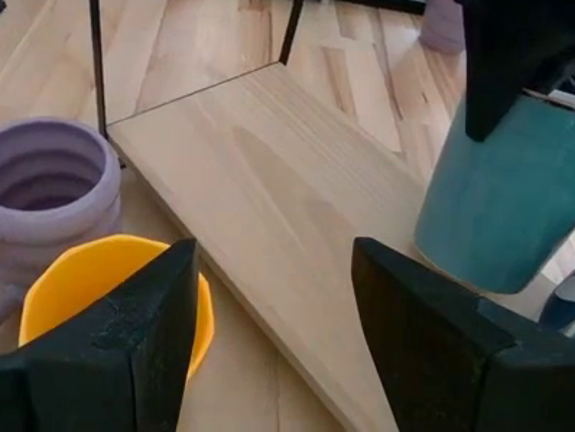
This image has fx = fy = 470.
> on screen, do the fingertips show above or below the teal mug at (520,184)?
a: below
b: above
a
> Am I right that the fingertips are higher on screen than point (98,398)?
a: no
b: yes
b
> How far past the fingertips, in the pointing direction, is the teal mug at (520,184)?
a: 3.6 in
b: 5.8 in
b
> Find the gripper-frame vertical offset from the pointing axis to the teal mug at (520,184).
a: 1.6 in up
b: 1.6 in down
b
